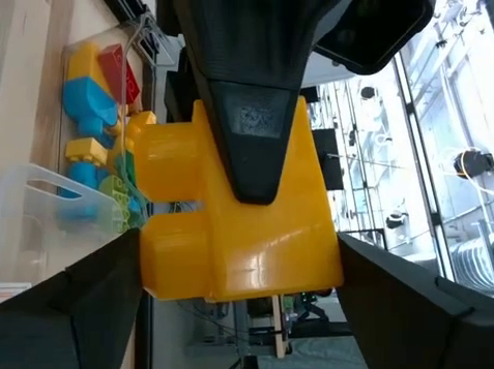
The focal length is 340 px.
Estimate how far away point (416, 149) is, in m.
4.037
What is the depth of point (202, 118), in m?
0.106
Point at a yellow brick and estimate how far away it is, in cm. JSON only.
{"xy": [84, 149], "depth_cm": 36.6}
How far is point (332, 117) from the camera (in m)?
4.790
